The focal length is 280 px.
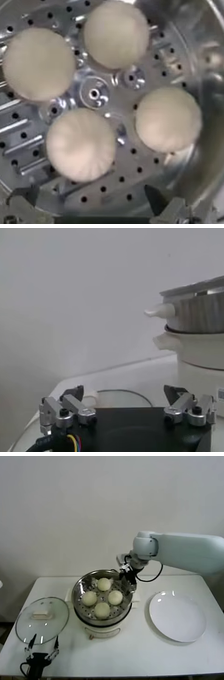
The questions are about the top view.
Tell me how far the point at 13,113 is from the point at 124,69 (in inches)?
5.49

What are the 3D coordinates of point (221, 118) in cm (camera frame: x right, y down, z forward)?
(12.0, 0.8, 32.6)

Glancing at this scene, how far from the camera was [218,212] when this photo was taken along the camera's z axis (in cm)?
52.2

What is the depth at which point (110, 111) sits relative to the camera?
1.076 ft

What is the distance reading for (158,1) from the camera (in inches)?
13.81

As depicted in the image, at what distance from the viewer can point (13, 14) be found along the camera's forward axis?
30.4 centimetres

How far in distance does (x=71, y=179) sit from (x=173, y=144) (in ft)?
0.388

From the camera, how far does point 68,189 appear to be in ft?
0.991

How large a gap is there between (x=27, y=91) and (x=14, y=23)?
87 millimetres

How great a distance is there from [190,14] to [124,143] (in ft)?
0.549

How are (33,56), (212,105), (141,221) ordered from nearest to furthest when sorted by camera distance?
(141,221)
(33,56)
(212,105)

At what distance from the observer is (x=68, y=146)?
264mm

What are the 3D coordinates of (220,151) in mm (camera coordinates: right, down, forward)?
(114, 43, 311)

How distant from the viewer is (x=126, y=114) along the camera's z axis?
333 millimetres

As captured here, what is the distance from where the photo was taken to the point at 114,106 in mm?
330

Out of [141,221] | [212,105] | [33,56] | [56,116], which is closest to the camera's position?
[141,221]

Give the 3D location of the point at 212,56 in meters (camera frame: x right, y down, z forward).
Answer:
(0.114, -0.063, 0.339)

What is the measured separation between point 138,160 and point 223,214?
288 mm

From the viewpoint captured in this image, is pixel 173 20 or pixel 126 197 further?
pixel 173 20

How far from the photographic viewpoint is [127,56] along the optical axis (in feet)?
1.033

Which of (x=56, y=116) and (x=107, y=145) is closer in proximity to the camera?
(x=107, y=145)

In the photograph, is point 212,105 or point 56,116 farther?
point 212,105

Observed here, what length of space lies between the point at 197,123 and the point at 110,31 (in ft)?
0.449
